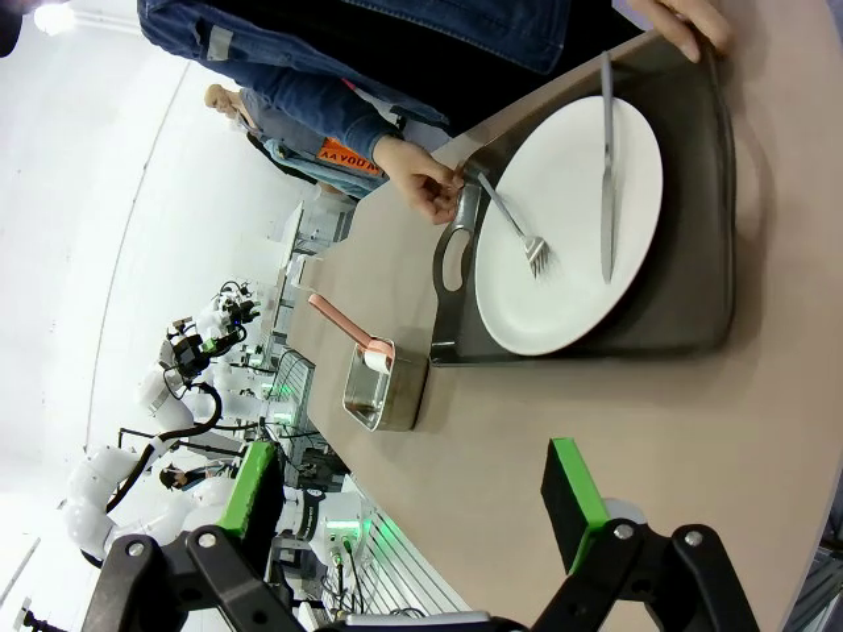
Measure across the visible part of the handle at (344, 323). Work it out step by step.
Physical span ≈ 10.7 cm
Edges: (311, 296), (369, 344)
Span in the image = sqrt((369 - 311)^2 + (344 - 296)^2) = 75 px
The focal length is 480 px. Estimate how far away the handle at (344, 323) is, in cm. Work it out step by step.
Depth = focal length * physical span / span in the image = 480 * 10.7 / 75 = 68.5 cm
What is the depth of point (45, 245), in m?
3.57
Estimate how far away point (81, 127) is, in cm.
359.3
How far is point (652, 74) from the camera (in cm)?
36.2
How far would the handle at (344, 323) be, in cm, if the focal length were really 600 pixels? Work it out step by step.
Depth = focal length * physical span / span in the image = 600 * 10.7 / 75 = 85.6 cm
